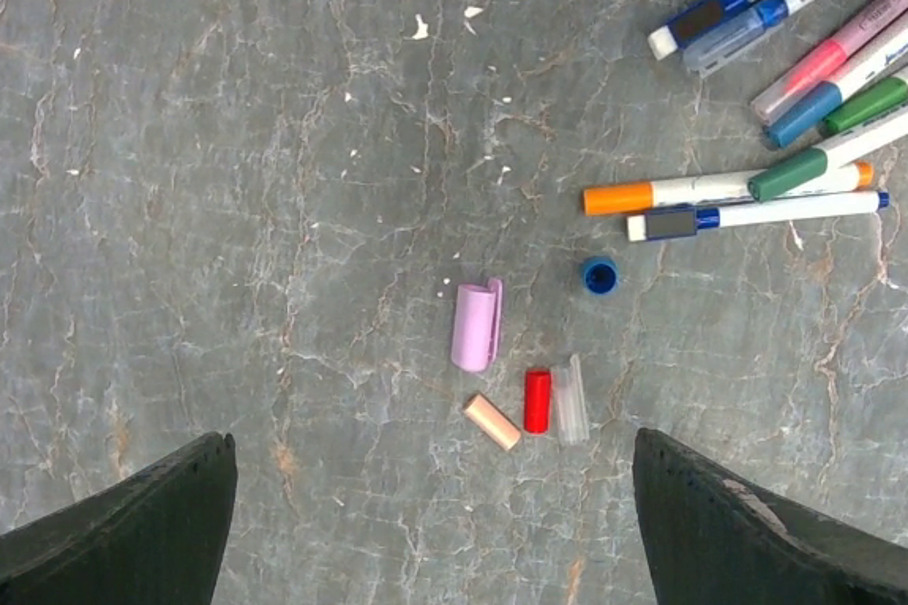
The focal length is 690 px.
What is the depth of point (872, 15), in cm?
28.1
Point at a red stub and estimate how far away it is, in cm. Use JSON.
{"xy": [539, 378], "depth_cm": 33.5}
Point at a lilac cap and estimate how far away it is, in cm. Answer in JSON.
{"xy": [477, 299], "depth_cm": 32.0}
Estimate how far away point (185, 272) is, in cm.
36.2
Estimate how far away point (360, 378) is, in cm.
36.0
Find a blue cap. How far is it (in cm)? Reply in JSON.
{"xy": [821, 101], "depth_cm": 28.7}
